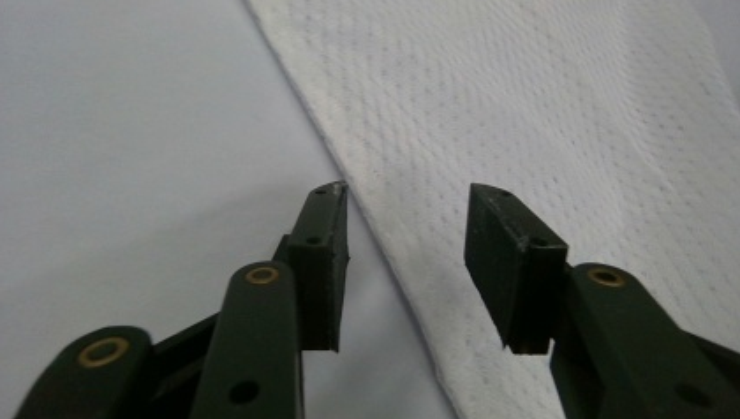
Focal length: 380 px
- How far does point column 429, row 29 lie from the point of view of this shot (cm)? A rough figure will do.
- 16cm
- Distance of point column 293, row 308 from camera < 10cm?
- Yes
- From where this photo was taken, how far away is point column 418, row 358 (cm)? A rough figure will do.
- 11cm
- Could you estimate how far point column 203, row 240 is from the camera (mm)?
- 100mm
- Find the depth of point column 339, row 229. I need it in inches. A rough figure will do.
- 3in
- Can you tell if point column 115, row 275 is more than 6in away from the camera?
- No
